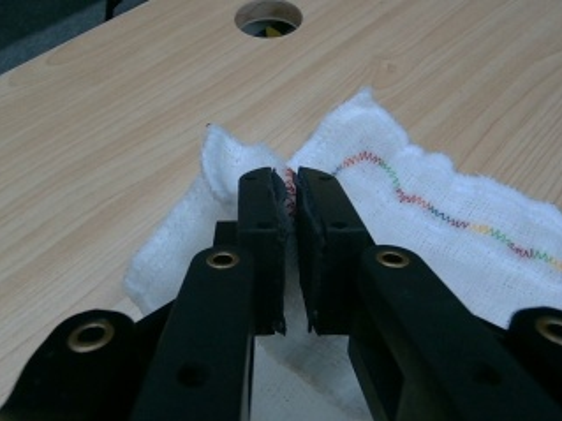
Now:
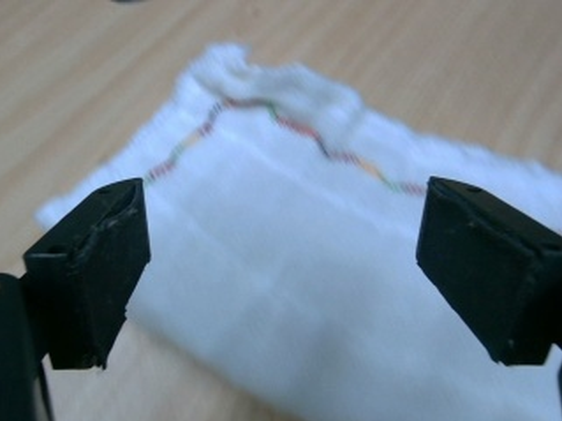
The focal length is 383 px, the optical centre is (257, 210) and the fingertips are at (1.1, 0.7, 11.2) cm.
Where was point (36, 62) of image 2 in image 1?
[167, 79]
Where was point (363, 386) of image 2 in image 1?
out of view
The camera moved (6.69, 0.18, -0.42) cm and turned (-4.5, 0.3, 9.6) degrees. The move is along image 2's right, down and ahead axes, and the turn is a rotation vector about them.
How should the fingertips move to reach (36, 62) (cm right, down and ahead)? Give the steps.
Match in image 1: (167, 79)
Lens distortion: small
With the camera's turn undone = (167, 79) rotated by (4.5, -0.3, -9.6) degrees = (138, 62)
Disparity in x = 138 - 36 = 102 px
Pixels from centre = 138 - 257 = -119 px
Depth = (focal length · move right - pixels from centre · move ahead) / disparity = (383 · 6.69 - (-119) · (-0.42)) / 102 = (2562.27 - 49.98) / 102 = 2512.29 / 102 = 24.6 cm
Right of the camera ≈ -14.4 cm
Down from the camera ≈ -9.6 cm
From the fingertips = (right, down, depth) - fingertips = (-14.4, -9.6, 24.6) - (1.1, 0.7, 11.2) = (-15.5, -10.3, 13.4) cm
Is that point where the fingertips would close? no
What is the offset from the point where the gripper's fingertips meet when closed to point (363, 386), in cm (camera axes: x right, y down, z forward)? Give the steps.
Match in image 1: out of view, so can't triangulate
Depth by eye ≈ 14.0 cm
Right of the camera = (x - centre x) · depth / focal length = (363 - 257) · 14.0 / 383 = 3.9 cm
Down from the camera = (y - centre y) · depth / focal length = (386 - 210) · 14.0 / 383 = 6.4 cm
From the fingertips = (right, down, depth) - fingertips = (3.9, 6.4, 14.0) - (1.1, 0.7, 11.2) = (2.8, 5.7, 2.8) cm
Is that point where the fingertips would close? no
